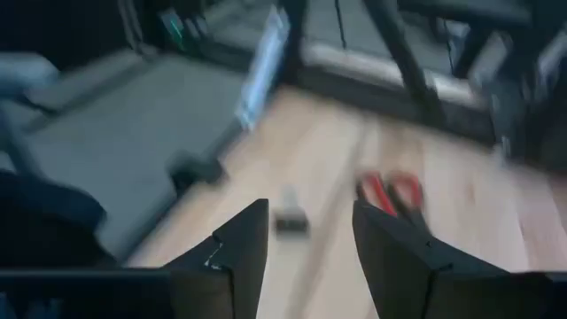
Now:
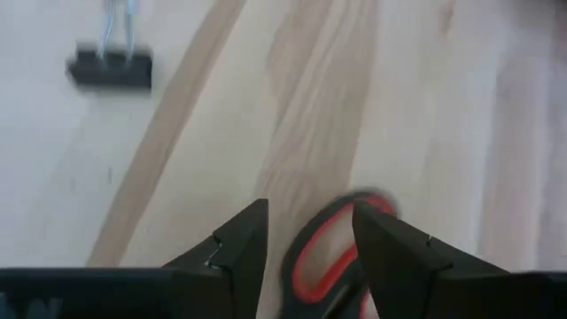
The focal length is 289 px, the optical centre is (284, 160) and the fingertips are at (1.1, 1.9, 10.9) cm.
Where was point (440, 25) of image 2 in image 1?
[467, 197]
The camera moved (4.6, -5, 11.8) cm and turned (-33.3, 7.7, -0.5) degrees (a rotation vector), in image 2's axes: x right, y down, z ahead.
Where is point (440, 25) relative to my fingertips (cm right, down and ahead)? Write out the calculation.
Same point in image 1: (467, 197)
Lens distortion: small
Without the rotation = (467, 197) rotated by (33.3, -7.7, 0.5) degrees = (431, 24)
Parallax in x = 431 - 440 = -9 px, too small to triangulate
Depth ≈ 19.5 cm
Right of the camera ≈ 10.7 cm
Down from the camera ≈ -9.3 cm
Offset = (right, down, depth) - fingertips = (10.7, -9.3, 19.5) - (1.1, 1.9, 10.9) = (9.6, -11.2, 8.6) cm
Between the fingers? no
